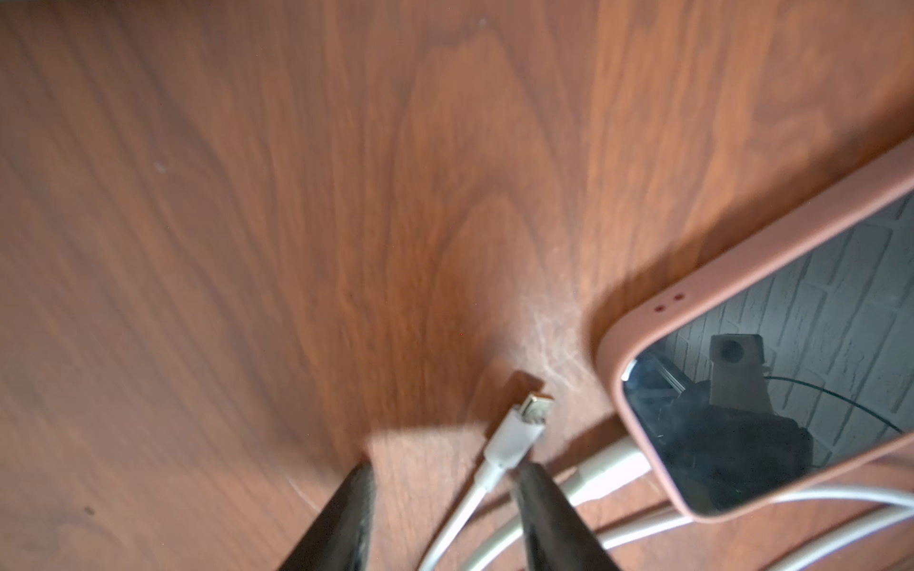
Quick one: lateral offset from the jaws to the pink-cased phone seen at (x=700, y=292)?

5.7cm right

